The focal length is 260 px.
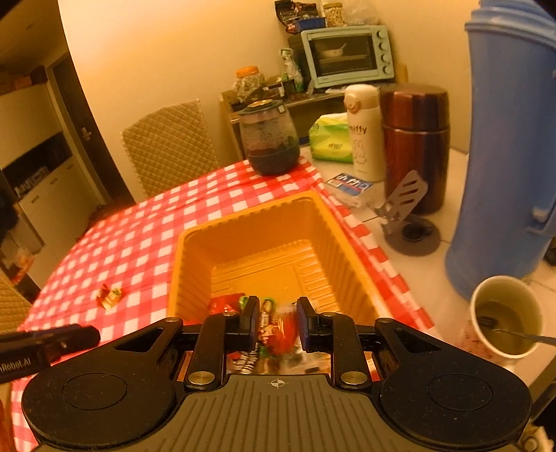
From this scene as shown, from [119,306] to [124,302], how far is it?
1.4 centimetres

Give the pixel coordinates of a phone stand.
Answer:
(407, 223)

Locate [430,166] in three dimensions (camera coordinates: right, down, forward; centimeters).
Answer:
(22.6, -10.8, 32.3)

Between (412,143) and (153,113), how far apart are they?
116.4 cm

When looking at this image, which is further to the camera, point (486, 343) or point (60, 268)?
point (60, 268)

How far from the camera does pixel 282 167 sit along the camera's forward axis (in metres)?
0.568

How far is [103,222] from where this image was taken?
0.679 metres

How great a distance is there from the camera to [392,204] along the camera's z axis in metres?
0.332

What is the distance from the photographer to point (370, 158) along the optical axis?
0.446m

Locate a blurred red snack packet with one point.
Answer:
(285,334)

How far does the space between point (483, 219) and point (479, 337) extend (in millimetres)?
116

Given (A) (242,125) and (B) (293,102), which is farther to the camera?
(B) (293,102)

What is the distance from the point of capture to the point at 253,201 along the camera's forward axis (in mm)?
521

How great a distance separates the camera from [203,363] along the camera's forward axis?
6.3cm

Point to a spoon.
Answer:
(524,336)

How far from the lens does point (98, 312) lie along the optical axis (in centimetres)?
38.0

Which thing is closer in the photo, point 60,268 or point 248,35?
point 60,268

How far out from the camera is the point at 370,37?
90.0 centimetres

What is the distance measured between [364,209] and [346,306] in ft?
0.677

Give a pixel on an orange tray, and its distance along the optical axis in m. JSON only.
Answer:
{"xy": [243, 216], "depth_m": 0.373}

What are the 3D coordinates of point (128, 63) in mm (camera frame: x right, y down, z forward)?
(-803, -960, 996)
